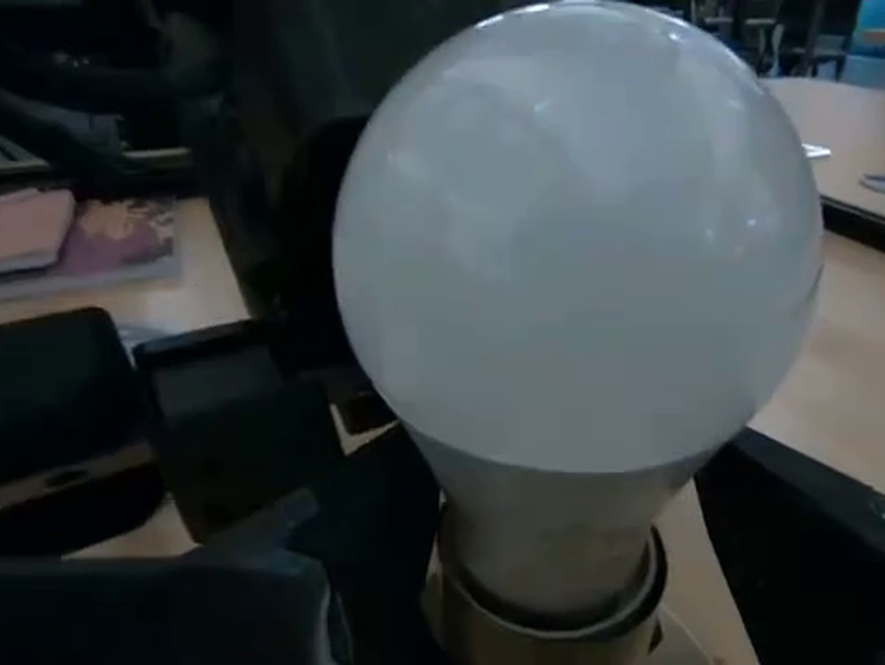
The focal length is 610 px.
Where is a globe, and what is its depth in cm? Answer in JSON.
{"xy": [580, 241], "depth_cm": 5.9}
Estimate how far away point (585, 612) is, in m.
0.097
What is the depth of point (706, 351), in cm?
6.3
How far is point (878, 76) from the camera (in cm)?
347.5
